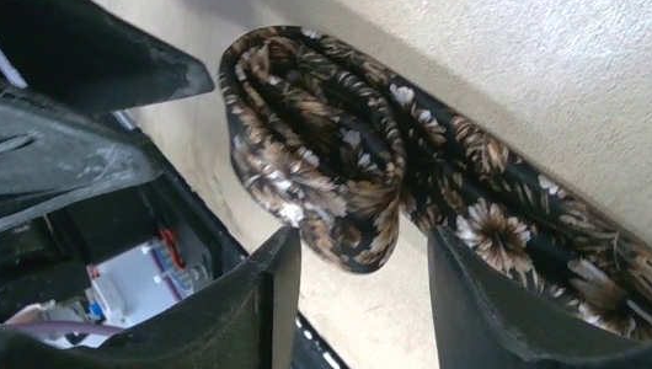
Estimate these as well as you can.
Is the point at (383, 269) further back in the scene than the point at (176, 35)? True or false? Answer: false
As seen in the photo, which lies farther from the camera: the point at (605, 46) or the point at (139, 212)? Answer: the point at (139, 212)
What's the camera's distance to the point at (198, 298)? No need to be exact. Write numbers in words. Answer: ninety-five millimetres
